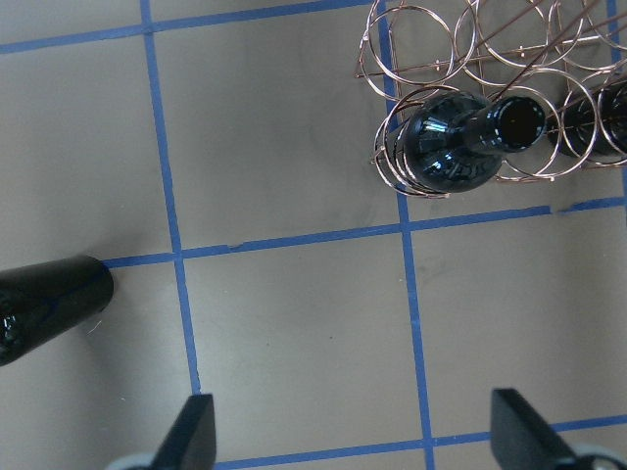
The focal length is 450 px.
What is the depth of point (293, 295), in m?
0.487
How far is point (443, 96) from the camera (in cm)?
31.5
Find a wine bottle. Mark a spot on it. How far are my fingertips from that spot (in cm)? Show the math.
Where the fingertips would meet: pixel (350, 402), depth ≈ 16.0 cm
Wine bottle: pixel (454, 142), depth ≈ 28.7 cm
Ahead = object depth − fingertip depth = 28.7 − 16.0 = 12.7 cm
Right of the fingertips ≈ 7.4 cm
Down from the fingertips ≈ -11.7 cm
Straight-line distance = √(ahead² + right² + down²) = √(12.7² + 7.4² + (-11.7)²) = 18.8 cm
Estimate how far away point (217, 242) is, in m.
0.484
